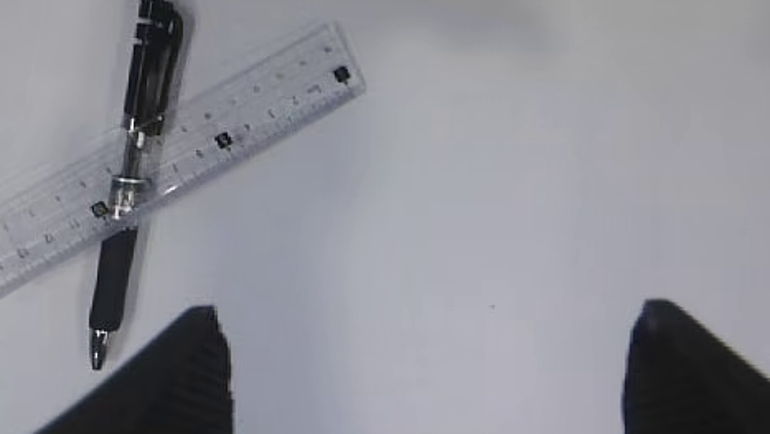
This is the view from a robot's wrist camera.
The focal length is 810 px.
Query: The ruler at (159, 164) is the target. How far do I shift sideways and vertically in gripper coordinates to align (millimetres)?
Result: 95 mm left, 53 mm down
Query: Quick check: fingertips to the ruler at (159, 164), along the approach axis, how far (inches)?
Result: 6.9 in
